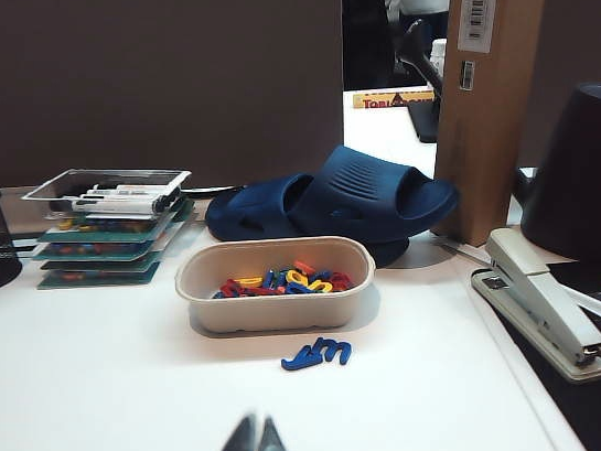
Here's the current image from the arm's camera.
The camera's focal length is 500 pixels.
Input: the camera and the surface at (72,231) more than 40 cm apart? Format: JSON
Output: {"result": true}
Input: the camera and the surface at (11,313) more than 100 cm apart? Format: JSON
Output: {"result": false}
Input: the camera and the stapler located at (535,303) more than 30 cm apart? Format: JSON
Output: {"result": true}
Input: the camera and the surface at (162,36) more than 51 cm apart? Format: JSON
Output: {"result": true}
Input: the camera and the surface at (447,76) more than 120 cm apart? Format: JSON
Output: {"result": false}
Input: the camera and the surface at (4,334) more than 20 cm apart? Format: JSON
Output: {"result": true}
